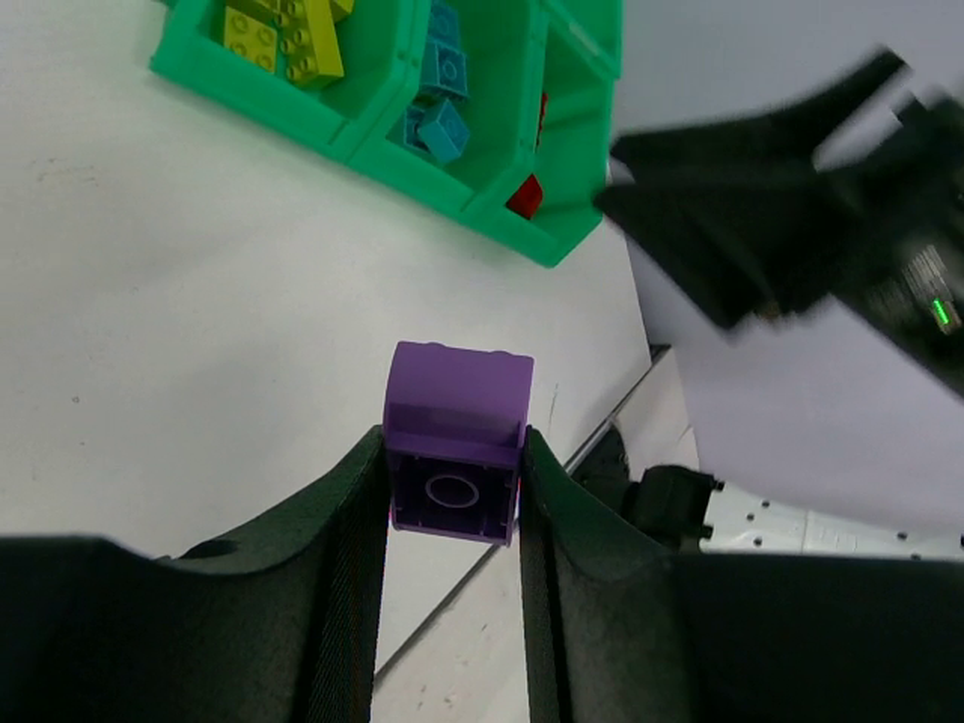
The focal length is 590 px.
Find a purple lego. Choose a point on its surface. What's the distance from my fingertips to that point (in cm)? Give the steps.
Where the fingertips would meet: pixel (456, 435), depth ≈ 14.9 cm
Purple lego: pixel (457, 402), depth ≈ 12.7 cm
Forward = object depth - fingertip depth = 12.7 - 14.9 = -2.2 cm
Right of the fingertips ≈ 0.1 cm
Down from the fingertips ≈ -1.0 cm
Distance = √(forward² + right² + down²) = √((-2.2)² + 0.1² + (-1.0)²) = 2.4 cm
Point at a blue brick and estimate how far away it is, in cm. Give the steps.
Location: (443, 131)
Edge pixels: (429, 110), (459, 156)
Span in pixels = √((459 - 429)² + (156 - 110)²) = 55 px
Real span ≈ 3.8 cm
Depth = focal length · real span / span in pixels = 590 · 3.8 / 55 = 40.8 cm
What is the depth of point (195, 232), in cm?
33.8
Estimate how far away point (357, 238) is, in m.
0.426
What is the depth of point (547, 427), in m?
0.610
